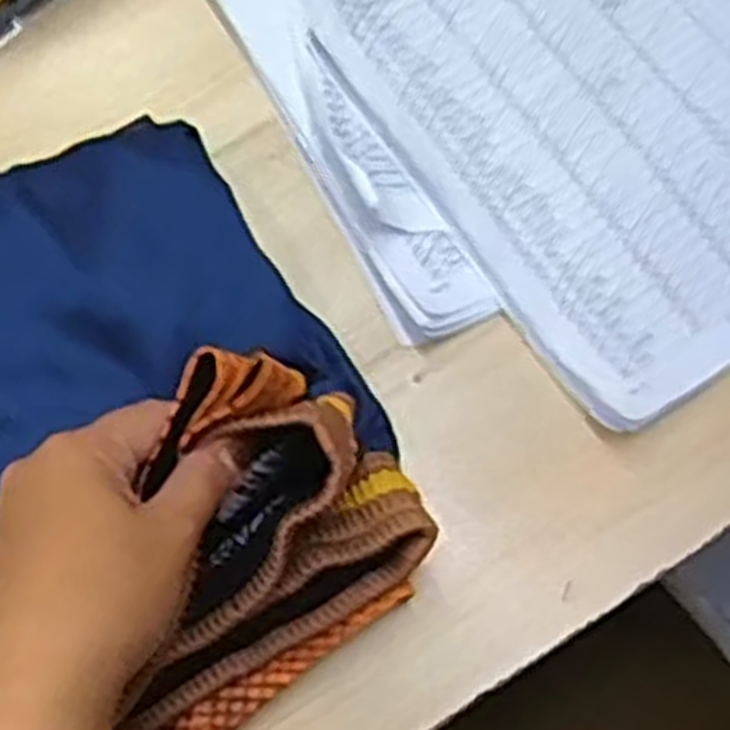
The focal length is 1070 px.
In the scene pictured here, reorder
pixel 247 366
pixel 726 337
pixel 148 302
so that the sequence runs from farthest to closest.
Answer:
pixel 726 337, pixel 148 302, pixel 247 366

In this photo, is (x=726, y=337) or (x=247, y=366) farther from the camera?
(x=726, y=337)

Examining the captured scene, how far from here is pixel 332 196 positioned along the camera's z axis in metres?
0.486

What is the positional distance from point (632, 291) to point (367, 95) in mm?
150

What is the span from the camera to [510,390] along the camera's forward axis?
0.471 m

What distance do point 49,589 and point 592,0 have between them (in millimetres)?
386

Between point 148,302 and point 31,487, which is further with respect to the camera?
point 148,302

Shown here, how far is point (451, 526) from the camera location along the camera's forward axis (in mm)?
455

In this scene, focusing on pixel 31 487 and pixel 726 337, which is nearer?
pixel 31 487

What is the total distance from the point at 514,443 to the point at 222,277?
0.469ft

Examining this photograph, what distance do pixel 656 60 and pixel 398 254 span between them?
0.160 m

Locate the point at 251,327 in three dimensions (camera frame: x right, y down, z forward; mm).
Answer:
(-46, -15, 437)

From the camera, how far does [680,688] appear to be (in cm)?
48.6

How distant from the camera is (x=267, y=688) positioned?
410 mm

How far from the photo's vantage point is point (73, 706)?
0.295 m

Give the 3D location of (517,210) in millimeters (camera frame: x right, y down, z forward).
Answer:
(68, -69, 495)

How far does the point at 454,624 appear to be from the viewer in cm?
44.0

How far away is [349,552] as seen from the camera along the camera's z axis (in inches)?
16.06

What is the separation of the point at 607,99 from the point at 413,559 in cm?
24.0

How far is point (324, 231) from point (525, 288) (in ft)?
0.310

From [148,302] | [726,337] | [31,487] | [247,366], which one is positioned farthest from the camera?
[726,337]

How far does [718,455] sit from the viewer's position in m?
0.465

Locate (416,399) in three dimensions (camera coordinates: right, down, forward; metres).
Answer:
(0.022, 0.016, 0.470)
